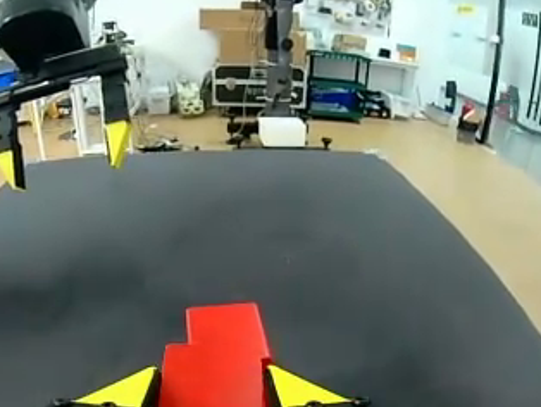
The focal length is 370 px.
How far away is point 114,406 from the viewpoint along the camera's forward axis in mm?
70

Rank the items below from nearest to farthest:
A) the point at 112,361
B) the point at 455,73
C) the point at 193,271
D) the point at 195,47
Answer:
the point at 112,361 < the point at 193,271 < the point at 195,47 < the point at 455,73

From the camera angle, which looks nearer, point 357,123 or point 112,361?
point 112,361

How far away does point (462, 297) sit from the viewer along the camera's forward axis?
33.2 cm

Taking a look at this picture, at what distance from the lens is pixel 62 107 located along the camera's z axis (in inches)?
135.14

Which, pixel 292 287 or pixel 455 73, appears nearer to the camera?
pixel 292 287

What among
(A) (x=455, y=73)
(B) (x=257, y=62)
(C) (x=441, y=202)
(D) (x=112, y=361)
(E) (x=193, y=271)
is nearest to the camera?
(D) (x=112, y=361)

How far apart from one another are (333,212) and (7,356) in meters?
0.397

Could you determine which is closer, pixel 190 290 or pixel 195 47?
pixel 190 290

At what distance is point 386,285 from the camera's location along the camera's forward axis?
34.5 centimetres

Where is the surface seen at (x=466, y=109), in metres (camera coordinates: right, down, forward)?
(2.414, -1.188, 3.917)

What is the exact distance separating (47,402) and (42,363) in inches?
1.55

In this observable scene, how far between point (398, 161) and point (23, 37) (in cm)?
299.7

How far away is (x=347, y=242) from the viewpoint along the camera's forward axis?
409 millimetres

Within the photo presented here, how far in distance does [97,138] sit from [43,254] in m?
2.933

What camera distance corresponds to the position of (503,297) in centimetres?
33.2

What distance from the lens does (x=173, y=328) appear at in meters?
0.275

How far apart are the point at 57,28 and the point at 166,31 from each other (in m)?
4.029

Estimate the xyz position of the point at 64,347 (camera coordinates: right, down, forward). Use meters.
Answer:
(-0.162, 0.113, 0.239)

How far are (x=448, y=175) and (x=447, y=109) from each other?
201.5cm

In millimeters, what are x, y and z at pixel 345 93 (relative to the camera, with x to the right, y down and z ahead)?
(868, -1249, 3974)

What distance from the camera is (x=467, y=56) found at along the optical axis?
3916 mm

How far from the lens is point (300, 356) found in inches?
10.31
